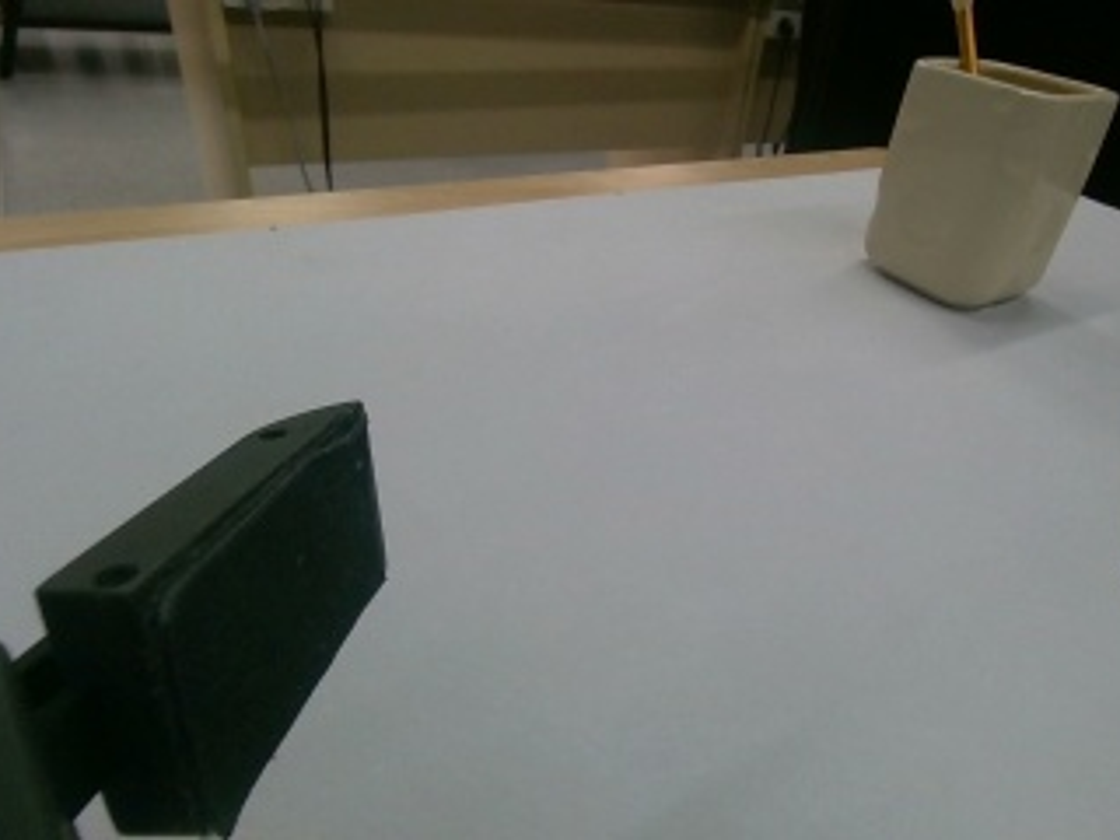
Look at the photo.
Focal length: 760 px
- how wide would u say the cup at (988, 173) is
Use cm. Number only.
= 9.4
